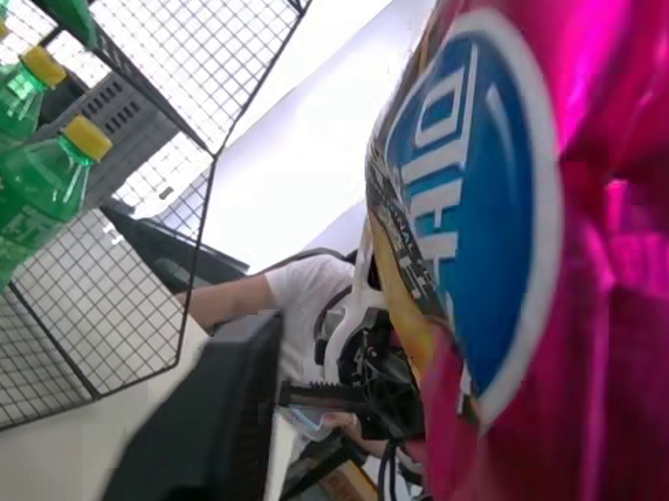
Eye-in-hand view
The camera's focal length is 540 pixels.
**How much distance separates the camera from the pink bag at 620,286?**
Around 0.062 m.

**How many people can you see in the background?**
You can see one person in the background.

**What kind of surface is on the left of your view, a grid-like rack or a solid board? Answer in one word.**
Rack

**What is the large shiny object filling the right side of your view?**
A pink snack bag

